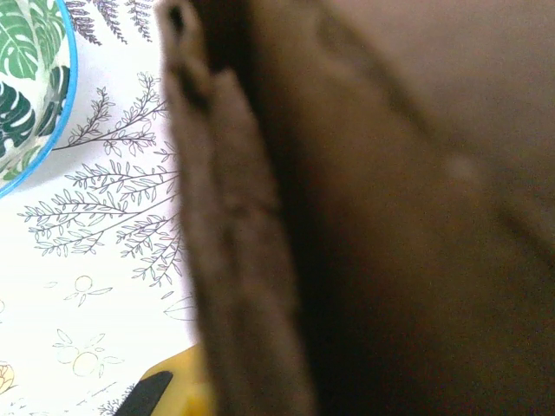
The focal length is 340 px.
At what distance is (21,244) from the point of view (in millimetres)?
164

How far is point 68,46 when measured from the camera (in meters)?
0.121

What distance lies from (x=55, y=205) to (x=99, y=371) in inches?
3.54

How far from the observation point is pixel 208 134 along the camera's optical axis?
19.4 cm

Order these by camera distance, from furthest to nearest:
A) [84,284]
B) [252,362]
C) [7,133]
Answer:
[84,284] → [7,133] → [252,362]

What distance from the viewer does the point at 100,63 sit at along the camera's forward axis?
174 millimetres

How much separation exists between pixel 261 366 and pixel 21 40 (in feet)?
0.563

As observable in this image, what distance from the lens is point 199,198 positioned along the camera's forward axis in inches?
7.65

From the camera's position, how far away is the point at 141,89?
0.596 ft

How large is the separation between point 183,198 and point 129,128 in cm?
4.6

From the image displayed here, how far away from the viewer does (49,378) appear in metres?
0.169

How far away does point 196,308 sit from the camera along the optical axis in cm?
19.5

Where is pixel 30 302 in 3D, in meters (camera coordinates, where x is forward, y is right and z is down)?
(0.166, -0.124, 0.047)

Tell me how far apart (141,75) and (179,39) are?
0.030 m

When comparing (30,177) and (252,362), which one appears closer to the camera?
(252,362)

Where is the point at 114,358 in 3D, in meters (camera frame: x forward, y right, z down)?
(0.180, -0.089, 0.081)

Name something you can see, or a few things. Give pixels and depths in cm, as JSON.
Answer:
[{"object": "blue-rimmed leaf-pattern bowl", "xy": [17, 78], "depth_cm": 15.1}]

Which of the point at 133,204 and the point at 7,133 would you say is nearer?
the point at 7,133
